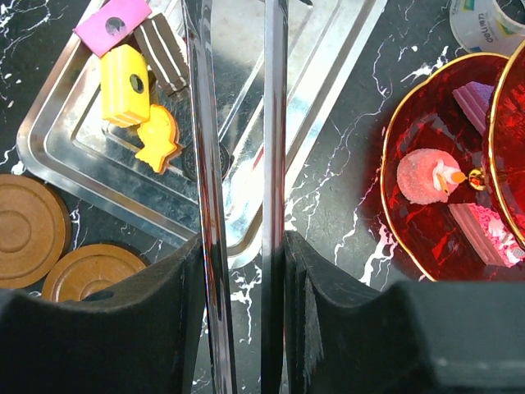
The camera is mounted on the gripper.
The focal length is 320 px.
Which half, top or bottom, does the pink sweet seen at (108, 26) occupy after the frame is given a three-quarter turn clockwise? bottom
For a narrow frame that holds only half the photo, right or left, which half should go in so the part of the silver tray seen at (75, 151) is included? left
